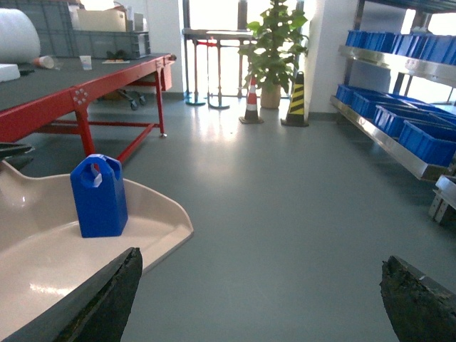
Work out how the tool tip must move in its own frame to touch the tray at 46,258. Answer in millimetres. left by 210 mm, down by 153 mm, forward by 135 mm
